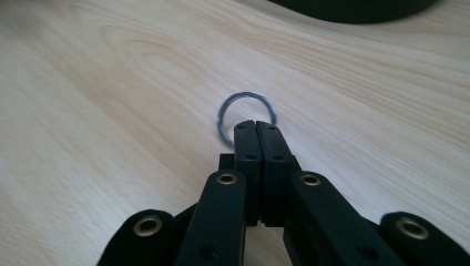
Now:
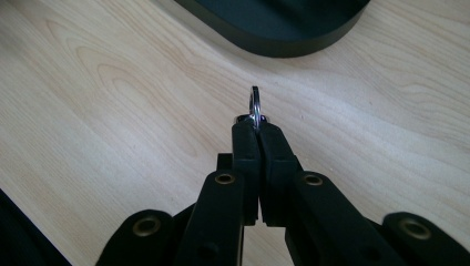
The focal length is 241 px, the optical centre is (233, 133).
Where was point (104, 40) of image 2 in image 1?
[138, 19]
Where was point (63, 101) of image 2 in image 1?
[69, 80]
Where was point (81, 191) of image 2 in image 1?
[65, 205]
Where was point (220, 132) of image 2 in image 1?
[304, 107]
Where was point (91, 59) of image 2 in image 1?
[118, 36]
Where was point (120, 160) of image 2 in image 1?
[142, 152]
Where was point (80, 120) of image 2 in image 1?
[88, 101]
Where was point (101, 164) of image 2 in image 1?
[109, 160]
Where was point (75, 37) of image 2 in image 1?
[102, 17]
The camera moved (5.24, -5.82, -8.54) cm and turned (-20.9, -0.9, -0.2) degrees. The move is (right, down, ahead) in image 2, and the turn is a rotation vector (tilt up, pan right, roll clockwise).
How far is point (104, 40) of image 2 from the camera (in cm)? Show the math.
Same point in image 1: (138, 19)
Lens distortion: small
With the camera's turn undone = (138, 19) rotated by (20.9, 0.9, 0.2) degrees = (115, -117)
Shift in y = -117 - 40 = -157 px
Pixels from centre = -117 - 133 = -250 px
Depth = (focal length · move down - pixels from centre · move ahead) / shift = (241 · (-5.82) - (-250) · (-8.54)) / (-157) = (-1402.62 - 2135) / (-157) = -3537.62 / (-157) = 22.5 cm
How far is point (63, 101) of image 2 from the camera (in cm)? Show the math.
Same point in image 1: (69, 80)
Lens distortion: small
With the camera's turn undone = (69, 80) rotated by (20.9, 0.9, 0.2) degrees = (48, -25)
Shift in y = -25 - 101 = -126 px
Pixels from centre = -25 - 133 = -158 px
Depth = (focal length · move down - pixels from centre · move ahead) / shift = (241 · (-5.82) - (-158) · (-8.54)) / (-126) = (-1402.62 - 1349.32) / (-126) = -2751.94 / (-126) = 21.8 cm
